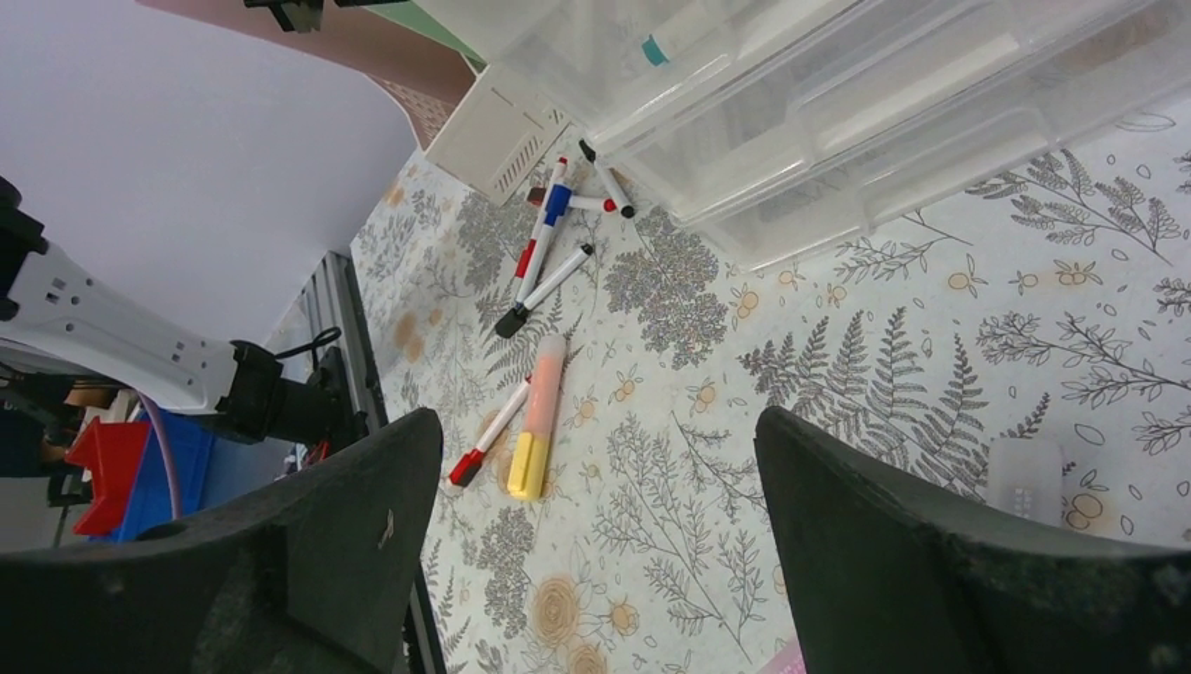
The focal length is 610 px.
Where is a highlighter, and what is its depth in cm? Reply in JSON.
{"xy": [531, 455], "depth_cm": 41.4}
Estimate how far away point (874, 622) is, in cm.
8.4
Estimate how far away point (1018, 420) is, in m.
0.24
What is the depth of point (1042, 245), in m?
0.26
